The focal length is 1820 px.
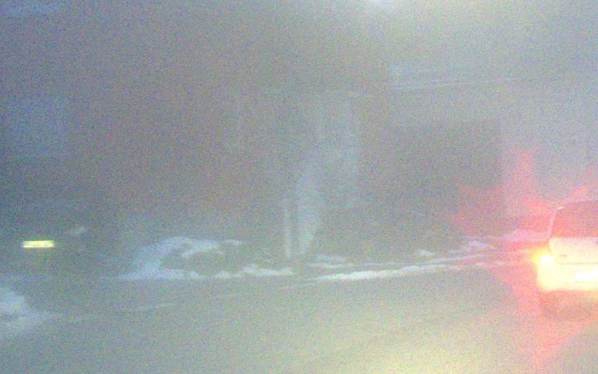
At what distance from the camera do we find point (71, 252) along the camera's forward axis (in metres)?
30.3

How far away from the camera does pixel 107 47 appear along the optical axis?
3574cm

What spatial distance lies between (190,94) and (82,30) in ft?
8.71

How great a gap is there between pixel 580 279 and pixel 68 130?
1738 cm

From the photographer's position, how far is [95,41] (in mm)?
35932

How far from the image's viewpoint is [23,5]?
3667cm

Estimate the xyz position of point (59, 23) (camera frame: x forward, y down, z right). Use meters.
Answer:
(36.21, -3.21, -4.73)

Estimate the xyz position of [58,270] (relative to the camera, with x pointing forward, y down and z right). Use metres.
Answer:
(30.35, 1.38, -3.99)

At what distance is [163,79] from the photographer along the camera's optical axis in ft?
116

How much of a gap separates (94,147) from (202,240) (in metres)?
6.14

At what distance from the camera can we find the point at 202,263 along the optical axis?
30238 mm

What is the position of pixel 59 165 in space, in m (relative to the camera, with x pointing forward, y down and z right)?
(36.18, -0.43, -4.73)

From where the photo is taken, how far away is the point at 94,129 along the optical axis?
3580 cm

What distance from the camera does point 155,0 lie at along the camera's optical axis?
35365 millimetres

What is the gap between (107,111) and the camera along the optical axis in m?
35.8

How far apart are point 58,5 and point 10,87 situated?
1.88 m

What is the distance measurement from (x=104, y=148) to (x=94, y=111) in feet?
2.53

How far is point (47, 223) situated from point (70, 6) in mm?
7260
